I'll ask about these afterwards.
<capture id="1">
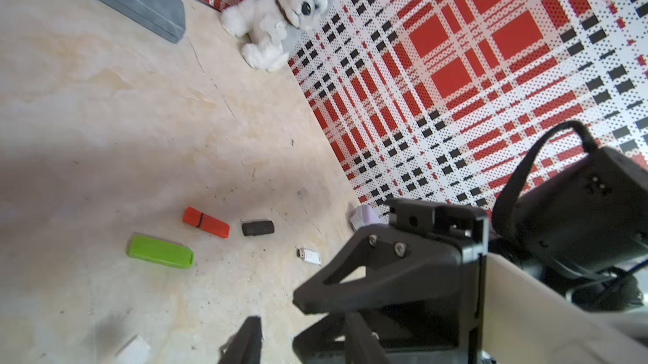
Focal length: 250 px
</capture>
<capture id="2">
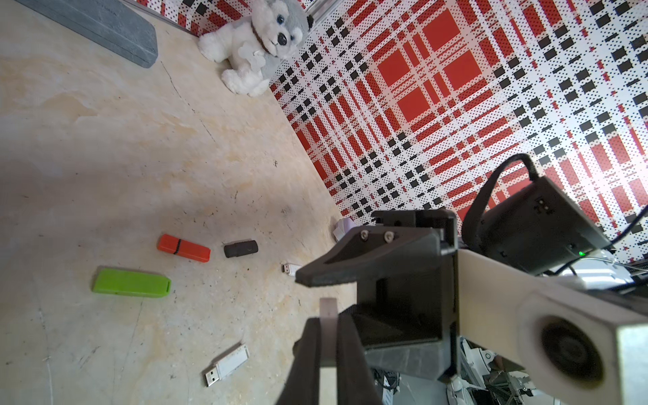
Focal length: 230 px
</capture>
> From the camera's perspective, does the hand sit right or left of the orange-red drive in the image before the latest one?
Right
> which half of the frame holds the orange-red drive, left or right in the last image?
Left
